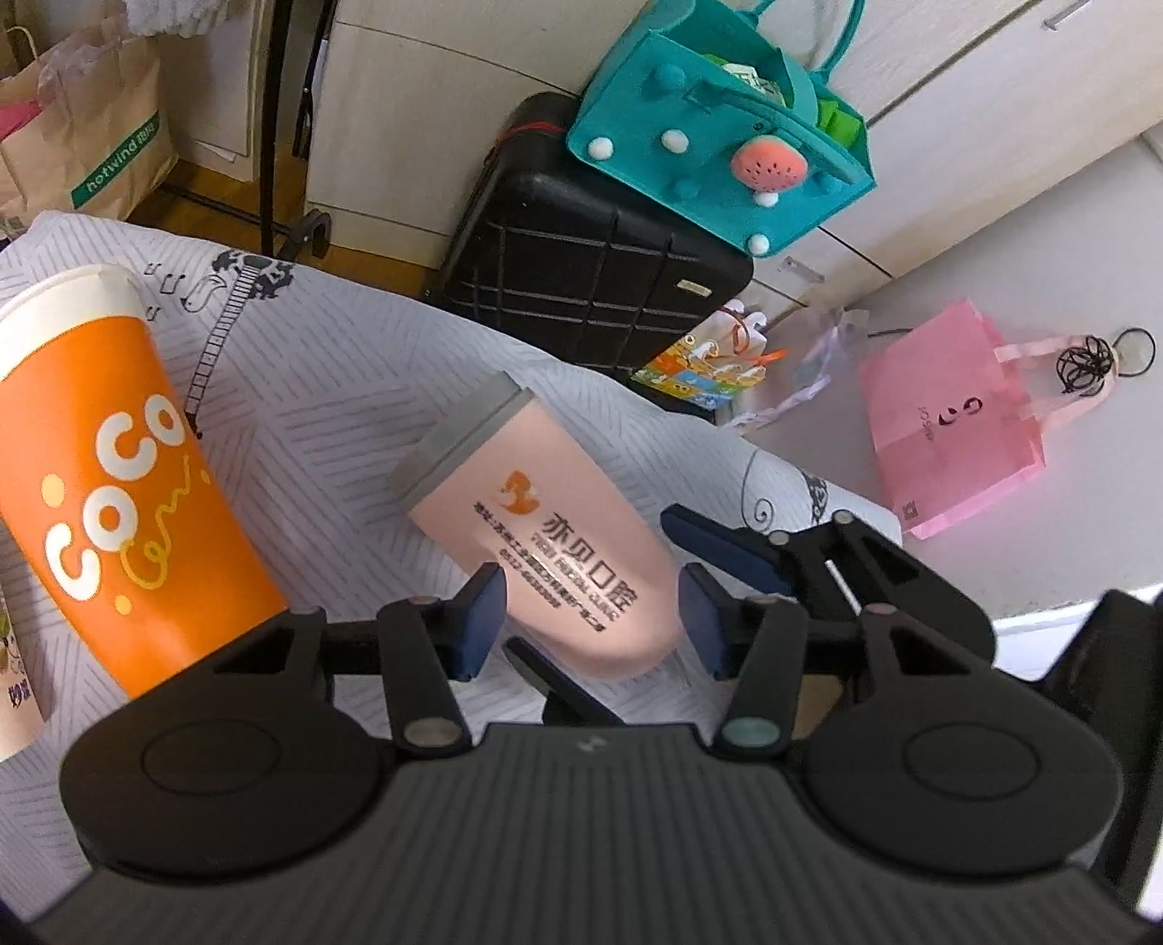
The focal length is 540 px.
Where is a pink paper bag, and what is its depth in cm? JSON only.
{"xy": [954, 421], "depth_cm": 69.6}
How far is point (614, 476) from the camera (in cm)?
25.2
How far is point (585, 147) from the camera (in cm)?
52.2
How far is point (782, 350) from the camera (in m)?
1.068
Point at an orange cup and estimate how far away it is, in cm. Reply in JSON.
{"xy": [159, 536], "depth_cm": 10.3}
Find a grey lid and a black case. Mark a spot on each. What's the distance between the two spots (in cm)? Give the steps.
Grey lid: pixel (498, 398), depth ≈ 17.0 cm
Black case: pixel (563, 257), depth ≈ 62.8 cm
Gap across the image ≈ 21.6 cm
Depth gap = 62.8 - 17.0 = 45.8 cm
Total distance = √(gap across the image² + depth gap²) = √(21.6² + 45.8²) = 50.6 cm
